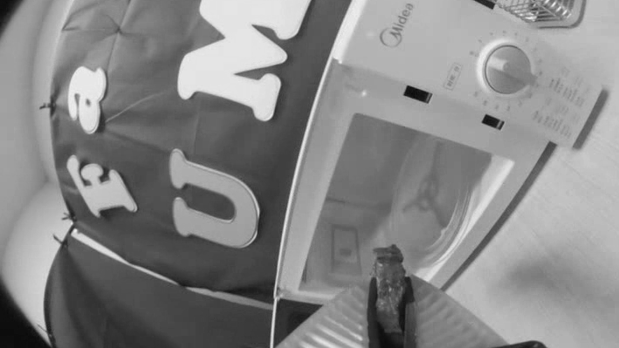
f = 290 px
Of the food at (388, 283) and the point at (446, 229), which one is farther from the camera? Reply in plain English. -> Checking the point at (446, 229) against the food at (388, 283), the farther from the camera turns out to be the point at (446, 229).
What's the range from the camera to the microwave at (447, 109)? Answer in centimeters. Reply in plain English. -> The depth of the microwave at (447, 109) is 20.1 centimetres.
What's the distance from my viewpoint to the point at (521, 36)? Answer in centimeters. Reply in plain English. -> From the lens, the point at (521, 36) is about 12.4 centimetres away.
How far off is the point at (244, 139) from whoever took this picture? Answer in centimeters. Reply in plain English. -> The distance between the camera and the point at (244, 139) comes out to 65.5 centimetres.
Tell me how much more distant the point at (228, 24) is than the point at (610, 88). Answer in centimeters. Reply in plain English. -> Along the viewing axis, the point at (228, 24) lies beyond the point at (610, 88) by 43.1 centimetres.
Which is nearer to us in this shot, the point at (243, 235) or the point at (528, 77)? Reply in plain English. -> Checking the point at (243, 235) against the point at (528, 77), the one with less depth is the point at (528, 77).
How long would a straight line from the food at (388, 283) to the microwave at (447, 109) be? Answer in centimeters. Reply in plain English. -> Measured point to point, the food at (388, 283) and the microwave at (447, 109) are 16.5 centimetres apart.
